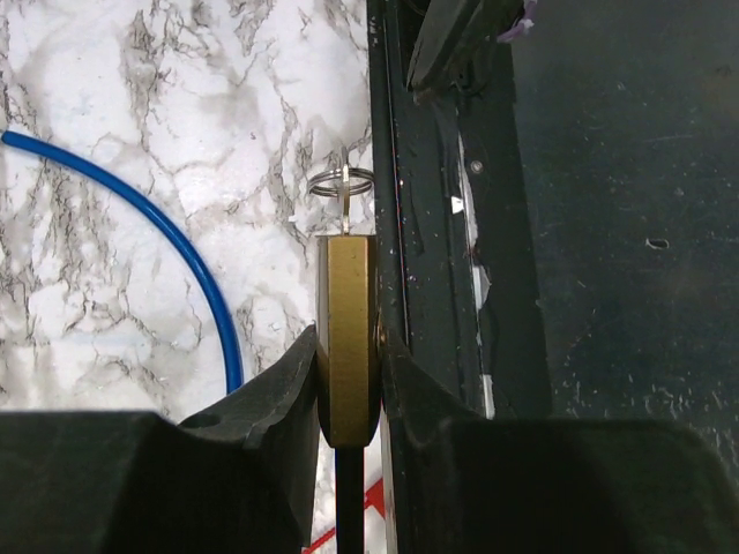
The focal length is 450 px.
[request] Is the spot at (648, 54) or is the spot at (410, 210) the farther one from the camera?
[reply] The spot at (648, 54).
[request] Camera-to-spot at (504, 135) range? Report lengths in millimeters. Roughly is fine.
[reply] 439 millimetres.
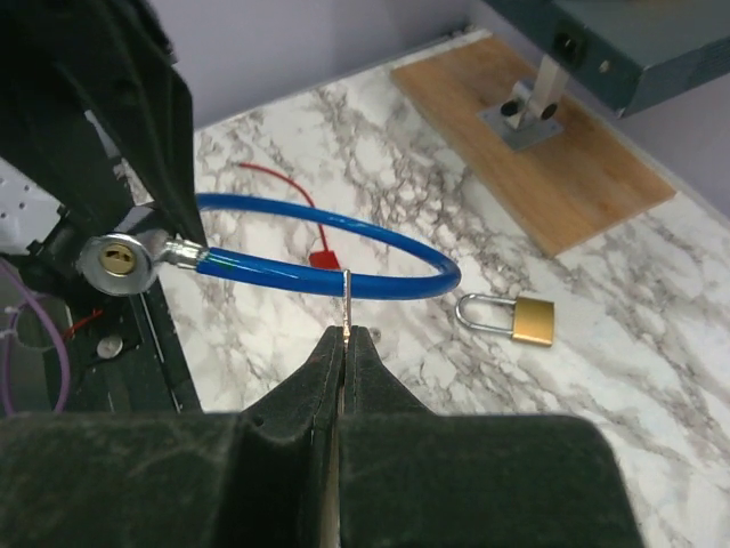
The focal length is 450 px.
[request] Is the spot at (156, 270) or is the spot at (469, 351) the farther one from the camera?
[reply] The spot at (469, 351).
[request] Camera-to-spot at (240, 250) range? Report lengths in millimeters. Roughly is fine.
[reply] 612 millimetres.
